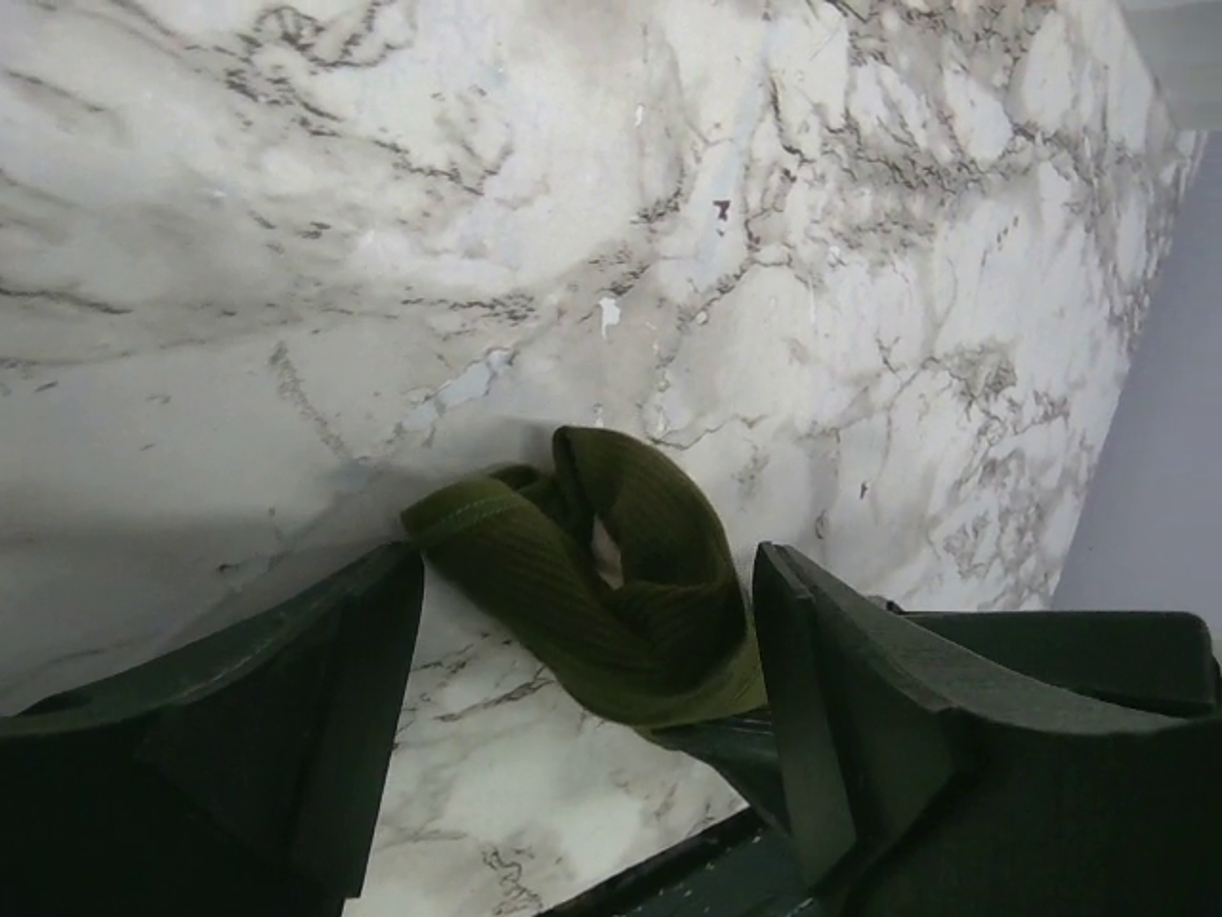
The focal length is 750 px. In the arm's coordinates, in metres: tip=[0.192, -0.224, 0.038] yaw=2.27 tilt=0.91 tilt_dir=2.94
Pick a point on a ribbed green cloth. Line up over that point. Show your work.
Ribbed green cloth: pixel (655, 650)
Where the gripper would land: (578, 560)
Error right in the image ≈ 0.004 m
Error up in the image ≈ -0.015 m
Image right, in the arm's axes = (cos(yaw), sin(yaw)) = (cos(2.27), sin(2.27)) = (-0.644, 0.765)
Image up, in the arm's axes = (-sin(yaw), cos(yaw)) = (-0.765, -0.644)
Move = error right · image right + error up · image up = 0.004 · (-0.644, 0.765) + (-0.015) · (-0.765, -0.644) = (0.009, 0.013) m
New position = tip + move = (0.192, -0.224) + (0.009, 0.013) = (0.201, -0.211) m
Length of the move = √(0.009² + 0.013²) = 0.016 m
Lined up before the move (within 0.02 m)? 0.016 < 0.02, so yes
